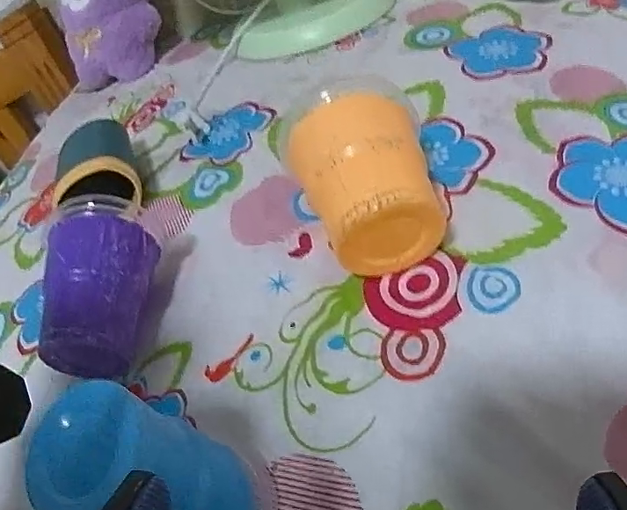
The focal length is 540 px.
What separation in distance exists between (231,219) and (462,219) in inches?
5.65

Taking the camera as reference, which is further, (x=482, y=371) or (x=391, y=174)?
(x=391, y=174)

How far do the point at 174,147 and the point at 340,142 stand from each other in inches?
9.08

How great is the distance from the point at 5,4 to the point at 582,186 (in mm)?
783

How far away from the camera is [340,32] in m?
0.479

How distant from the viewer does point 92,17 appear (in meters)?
0.550

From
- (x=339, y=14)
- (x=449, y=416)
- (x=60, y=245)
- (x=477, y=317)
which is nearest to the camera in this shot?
(x=449, y=416)

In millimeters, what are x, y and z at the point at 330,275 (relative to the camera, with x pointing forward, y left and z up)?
(278, -9, -11)

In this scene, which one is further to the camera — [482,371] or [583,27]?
[583,27]

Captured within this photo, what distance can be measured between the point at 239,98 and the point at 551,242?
30.7 centimetres

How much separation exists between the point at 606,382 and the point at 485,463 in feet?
0.196

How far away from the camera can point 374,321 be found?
0.250m

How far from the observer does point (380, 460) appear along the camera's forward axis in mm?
202

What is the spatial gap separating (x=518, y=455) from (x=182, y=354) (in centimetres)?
17.5

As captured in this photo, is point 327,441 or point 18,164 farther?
point 18,164

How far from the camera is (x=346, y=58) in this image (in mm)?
448

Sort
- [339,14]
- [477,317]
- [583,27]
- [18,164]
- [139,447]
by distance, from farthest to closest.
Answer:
[18,164]
[339,14]
[583,27]
[477,317]
[139,447]

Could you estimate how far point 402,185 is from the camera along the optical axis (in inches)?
9.14

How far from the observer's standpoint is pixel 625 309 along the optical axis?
207 millimetres

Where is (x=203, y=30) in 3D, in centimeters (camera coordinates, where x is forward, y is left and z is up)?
(64.2, 14.4, 28.9)

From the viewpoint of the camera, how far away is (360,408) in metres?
0.221

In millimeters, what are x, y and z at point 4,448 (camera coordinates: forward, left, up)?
(278, 193, -110)

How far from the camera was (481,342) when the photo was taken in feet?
0.729
